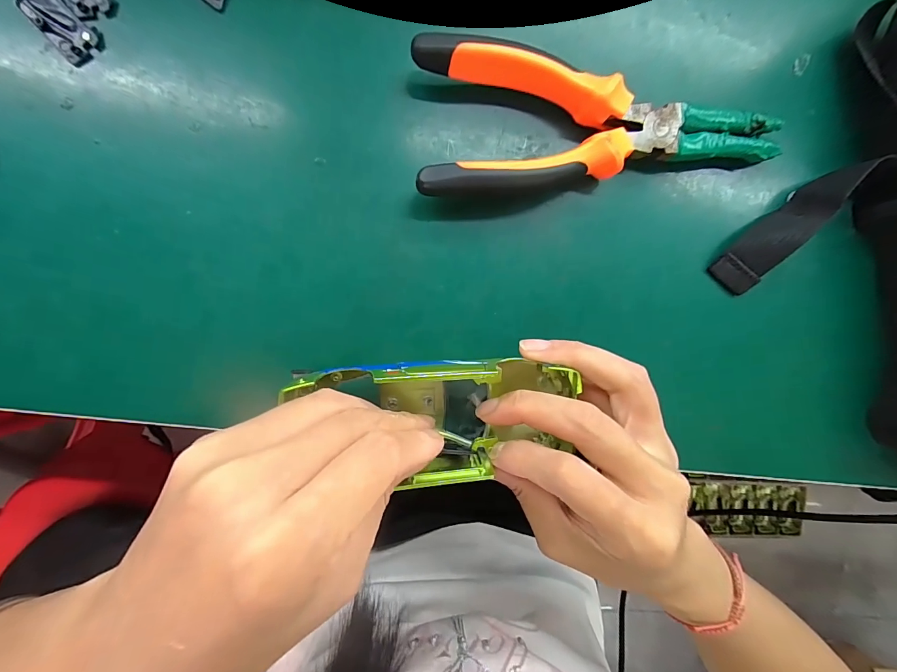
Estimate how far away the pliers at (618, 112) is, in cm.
19.2
